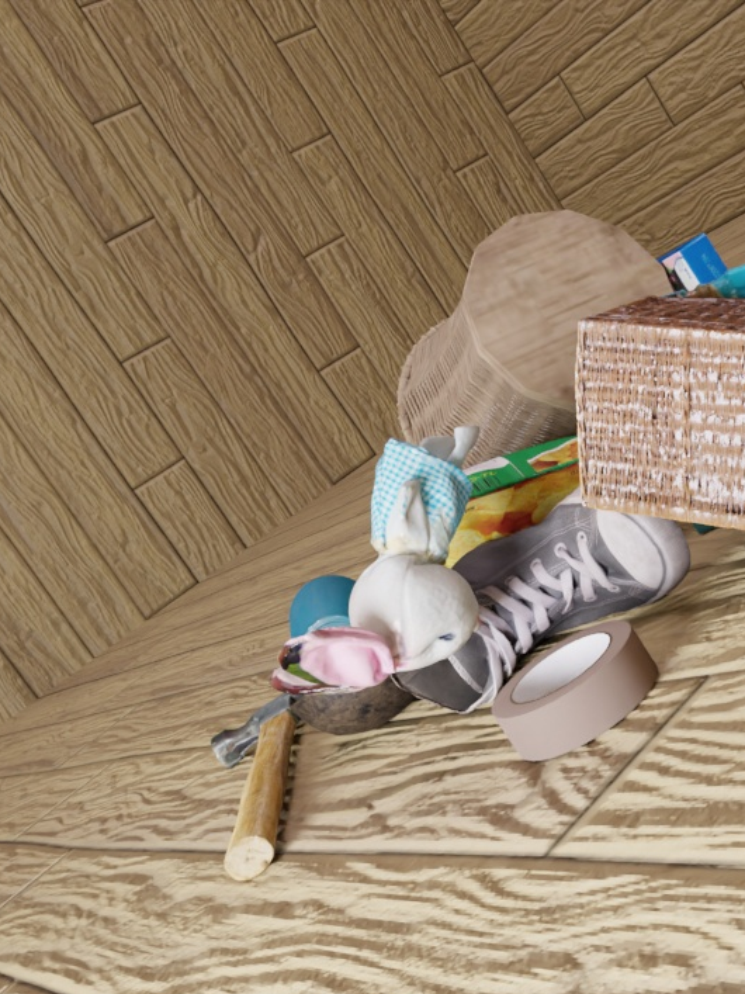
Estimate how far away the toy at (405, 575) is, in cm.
80.9
